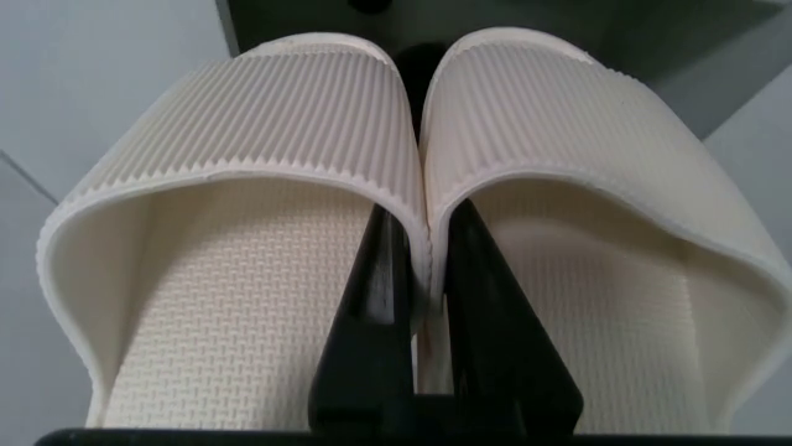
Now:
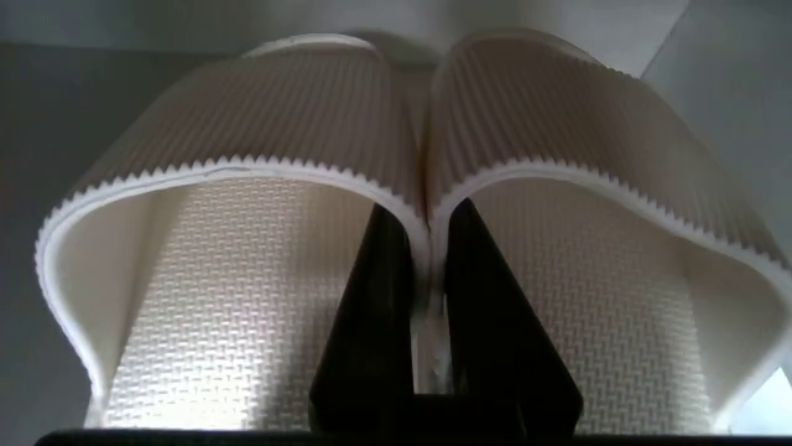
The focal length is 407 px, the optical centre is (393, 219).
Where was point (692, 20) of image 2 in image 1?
out of view
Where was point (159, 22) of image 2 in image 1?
out of view
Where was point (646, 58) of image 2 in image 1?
out of view
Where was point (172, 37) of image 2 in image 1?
out of view
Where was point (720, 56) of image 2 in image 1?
out of view
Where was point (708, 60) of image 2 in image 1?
out of view
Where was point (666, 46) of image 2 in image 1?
out of view
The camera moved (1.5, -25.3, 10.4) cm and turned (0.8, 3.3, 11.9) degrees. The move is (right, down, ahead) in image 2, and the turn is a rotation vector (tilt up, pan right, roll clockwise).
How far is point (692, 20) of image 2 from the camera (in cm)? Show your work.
Same point in image 1: out of view, so can't triangulate
Depth by eye ≈ 19.7 cm
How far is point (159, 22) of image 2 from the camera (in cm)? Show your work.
Same point in image 1: out of view, so can't triangulate
Depth by eye ≈ 23.5 cm
